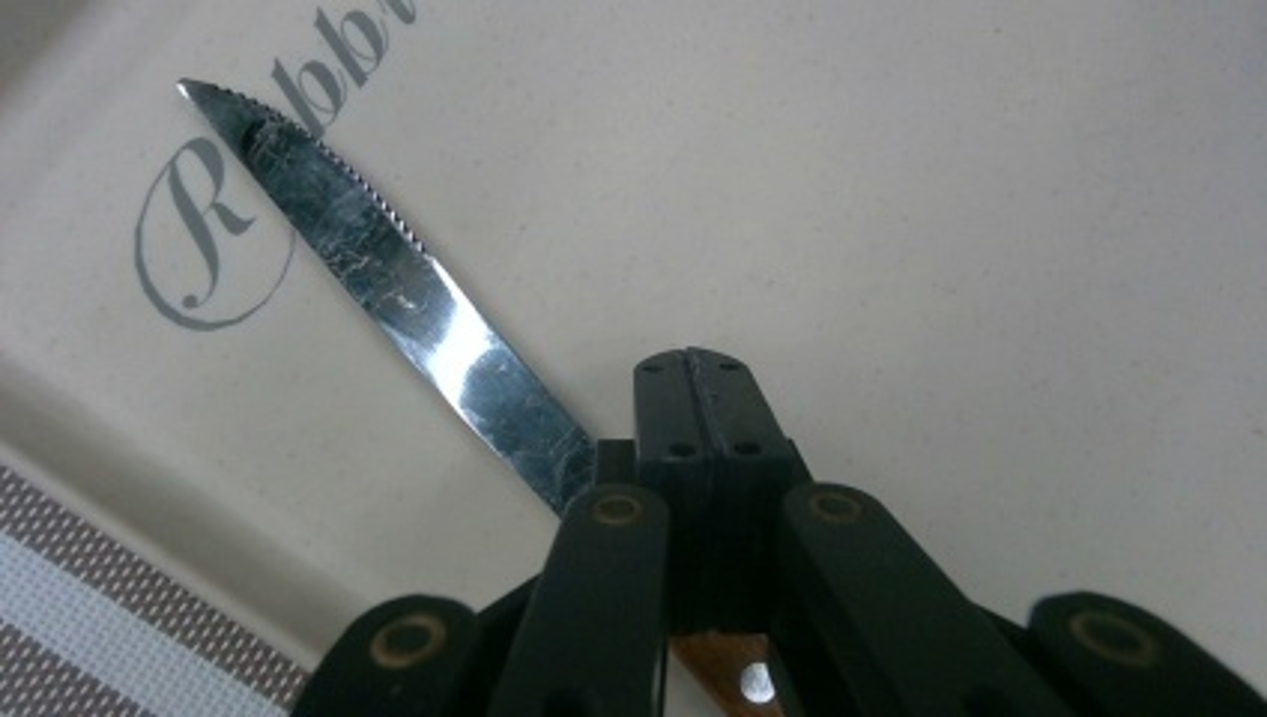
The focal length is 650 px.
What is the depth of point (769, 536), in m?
0.077
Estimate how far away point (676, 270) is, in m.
0.124
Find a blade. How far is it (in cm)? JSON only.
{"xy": [398, 282], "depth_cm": 12.0}
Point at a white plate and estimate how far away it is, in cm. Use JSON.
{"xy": [912, 201], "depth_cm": 12.9}
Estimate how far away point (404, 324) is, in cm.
11.9
